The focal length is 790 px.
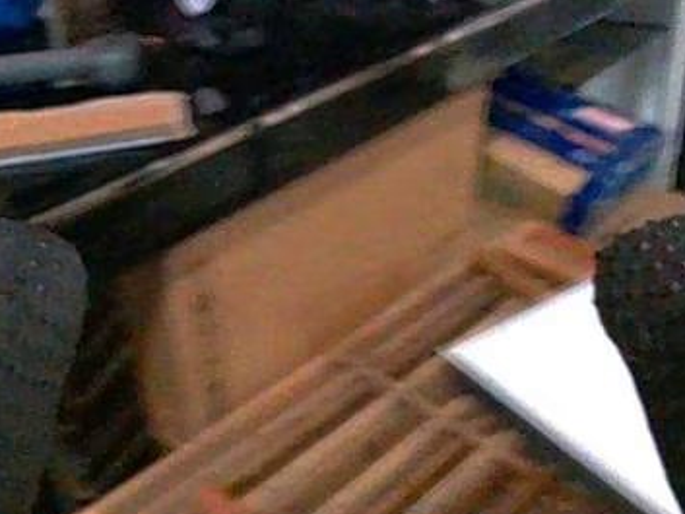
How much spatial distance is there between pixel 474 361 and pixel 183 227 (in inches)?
11.19

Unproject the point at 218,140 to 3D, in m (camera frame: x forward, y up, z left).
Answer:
(0.521, 0.078, 0.084)

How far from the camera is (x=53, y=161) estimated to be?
19.28 inches

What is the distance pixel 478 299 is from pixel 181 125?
12.47 inches

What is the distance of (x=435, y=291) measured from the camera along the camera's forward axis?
0.703 metres

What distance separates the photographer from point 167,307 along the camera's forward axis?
55.2cm

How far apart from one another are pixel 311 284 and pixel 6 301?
1.936 ft

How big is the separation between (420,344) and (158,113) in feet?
0.931

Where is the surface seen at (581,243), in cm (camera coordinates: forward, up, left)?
(73.7, 1.4, -21.7)

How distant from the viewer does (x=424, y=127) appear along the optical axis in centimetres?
72.9

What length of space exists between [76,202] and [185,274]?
0.375ft

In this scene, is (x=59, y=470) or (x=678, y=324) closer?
(x=678, y=324)

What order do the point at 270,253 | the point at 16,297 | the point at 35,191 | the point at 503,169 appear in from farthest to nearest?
the point at 503,169
the point at 270,253
the point at 35,191
the point at 16,297

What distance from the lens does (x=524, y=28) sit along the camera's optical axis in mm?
779

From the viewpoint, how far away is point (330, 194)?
25.52 inches

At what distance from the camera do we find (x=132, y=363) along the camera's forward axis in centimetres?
54.2

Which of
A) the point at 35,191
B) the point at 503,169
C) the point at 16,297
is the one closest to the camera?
the point at 16,297

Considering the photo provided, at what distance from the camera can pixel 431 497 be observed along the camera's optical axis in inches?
20.27

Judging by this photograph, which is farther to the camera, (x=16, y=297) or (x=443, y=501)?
(x=443, y=501)

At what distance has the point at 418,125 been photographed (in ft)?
2.366

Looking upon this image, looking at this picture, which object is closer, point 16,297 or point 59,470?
point 16,297

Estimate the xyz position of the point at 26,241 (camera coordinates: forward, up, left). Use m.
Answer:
(0.085, 0.002, 0.035)

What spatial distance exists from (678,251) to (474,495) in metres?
0.461
